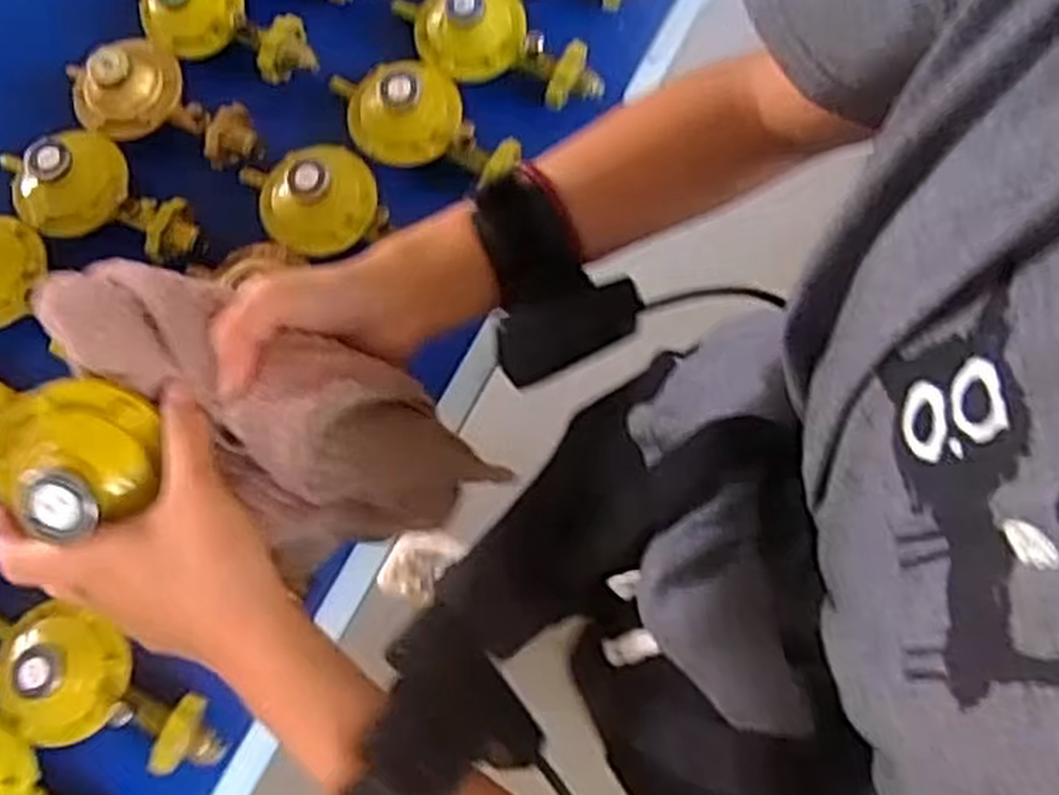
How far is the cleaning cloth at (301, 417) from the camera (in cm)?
40.4
